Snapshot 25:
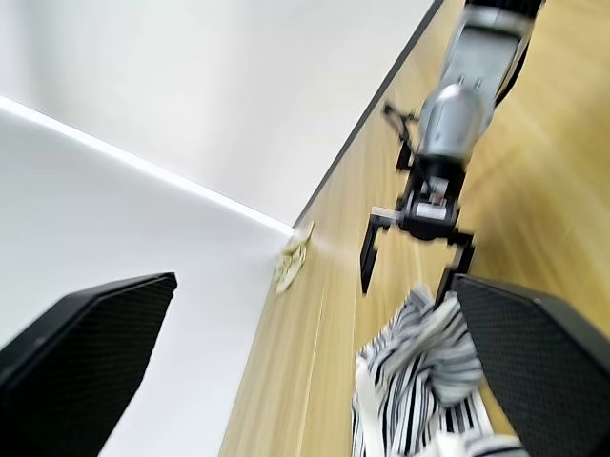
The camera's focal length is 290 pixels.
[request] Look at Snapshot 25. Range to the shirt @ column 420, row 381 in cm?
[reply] 25.2
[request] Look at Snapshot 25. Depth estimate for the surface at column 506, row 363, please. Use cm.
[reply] 7.0
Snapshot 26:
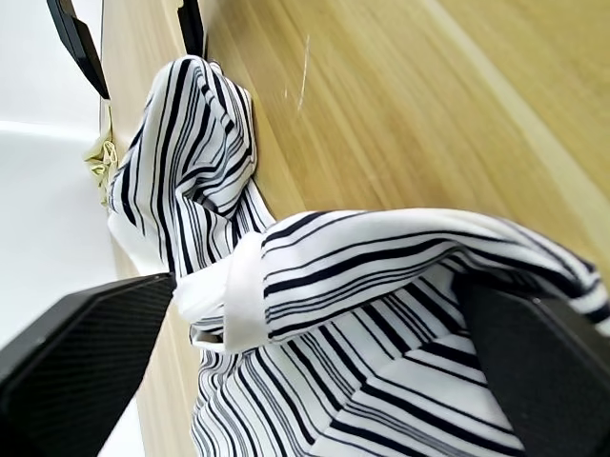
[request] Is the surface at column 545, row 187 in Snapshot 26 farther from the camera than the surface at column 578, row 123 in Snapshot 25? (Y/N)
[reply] N.
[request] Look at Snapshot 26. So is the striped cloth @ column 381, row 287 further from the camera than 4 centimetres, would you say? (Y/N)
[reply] Y.
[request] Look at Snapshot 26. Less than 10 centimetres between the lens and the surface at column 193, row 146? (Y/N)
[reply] N.
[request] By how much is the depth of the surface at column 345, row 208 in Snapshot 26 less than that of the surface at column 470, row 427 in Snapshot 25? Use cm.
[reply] 7.4
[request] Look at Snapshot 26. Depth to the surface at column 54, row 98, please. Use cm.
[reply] 80.4
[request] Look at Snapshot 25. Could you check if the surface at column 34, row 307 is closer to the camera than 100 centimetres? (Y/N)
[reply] Y.
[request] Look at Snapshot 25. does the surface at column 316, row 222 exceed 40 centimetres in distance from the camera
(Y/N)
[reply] Y.
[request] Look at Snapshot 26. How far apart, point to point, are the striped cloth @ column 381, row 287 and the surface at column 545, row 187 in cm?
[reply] 5.2
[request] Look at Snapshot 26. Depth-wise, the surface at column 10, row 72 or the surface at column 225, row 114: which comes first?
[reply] surface at column 225, row 114
